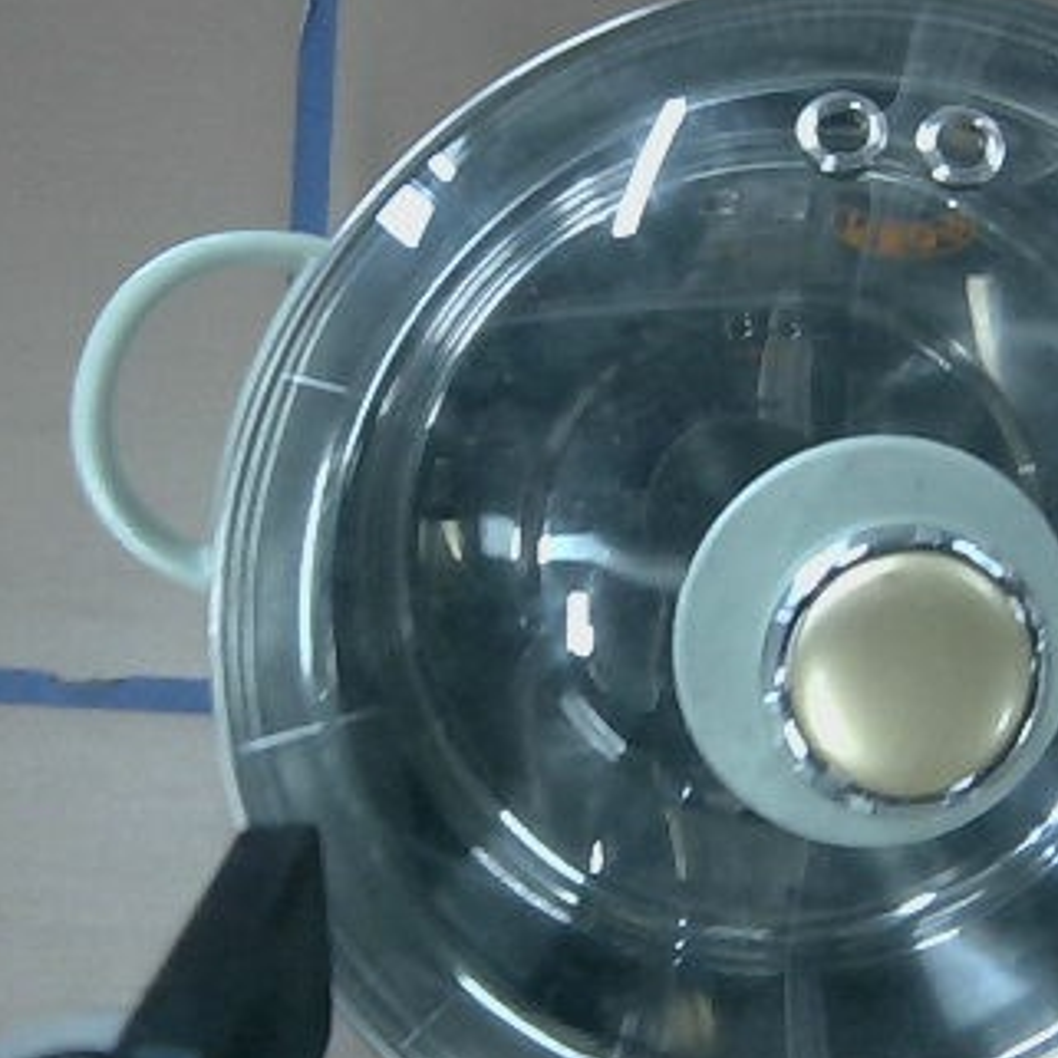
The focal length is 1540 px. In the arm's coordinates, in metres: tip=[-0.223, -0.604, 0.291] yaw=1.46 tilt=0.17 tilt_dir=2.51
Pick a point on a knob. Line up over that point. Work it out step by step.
Knob: at (911, 670)
Going straight down, the gripper lands at: (707, 691)
Error right in the image ≈ 0.029 m
Error up in the image ≈ 0.006 m
Image right, in the arm's axes = (cos(yaw), sin(yaw)) = (cos(1.46), sin(1.46)) = (0.111, 0.994)
Image up, in the arm's axes = (-sin(yaw), cos(yaw)) = (-0.994, 0.111)
Move = error right × image right + error up × image up = 0.029 × (0.111, 0.994) + 0.006 × (-0.994, 0.111) = (-0.003, 0.029) m
Goal = tip + move = (-0.223, -0.604) + (-0.003, 0.029) = (-0.226, -0.575) m
Distance to move = √((-0.003)² + 0.029²) = 0.029 m
Lined up before moving (within 0.02 m)? 0.029 ≥ 0.02, so no
